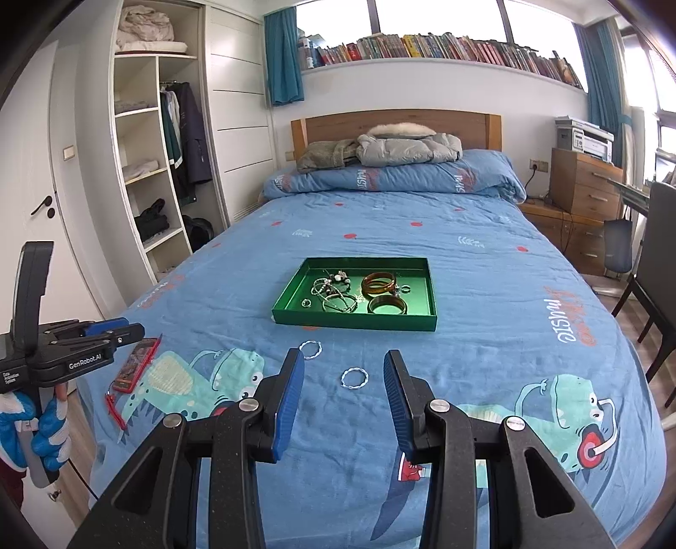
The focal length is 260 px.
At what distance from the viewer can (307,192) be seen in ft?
4.91

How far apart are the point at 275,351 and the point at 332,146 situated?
1.38m

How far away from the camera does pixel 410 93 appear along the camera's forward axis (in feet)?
4.66

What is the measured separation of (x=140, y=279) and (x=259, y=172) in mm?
1201

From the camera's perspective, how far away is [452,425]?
6.7 centimetres

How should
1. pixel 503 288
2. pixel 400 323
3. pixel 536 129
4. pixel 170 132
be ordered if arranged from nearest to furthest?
pixel 400 323 → pixel 503 288 → pixel 170 132 → pixel 536 129

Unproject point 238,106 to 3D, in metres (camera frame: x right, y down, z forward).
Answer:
(-0.750, -1.285, 1.397)

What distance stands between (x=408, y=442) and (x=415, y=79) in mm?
2049

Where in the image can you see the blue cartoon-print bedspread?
(485, 338)

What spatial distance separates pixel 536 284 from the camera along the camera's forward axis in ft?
1.66

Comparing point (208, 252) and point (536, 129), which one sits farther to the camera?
point (536, 129)

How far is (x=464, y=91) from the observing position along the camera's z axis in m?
1.29

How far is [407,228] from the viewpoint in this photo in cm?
86.3

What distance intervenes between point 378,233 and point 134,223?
1082 millimetres

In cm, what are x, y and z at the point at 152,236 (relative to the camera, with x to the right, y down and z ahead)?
(-108.8, -29.4, 116.4)

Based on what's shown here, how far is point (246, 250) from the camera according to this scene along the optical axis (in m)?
0.84

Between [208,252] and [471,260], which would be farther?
[208,252]

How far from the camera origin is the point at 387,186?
132.9 centimetres
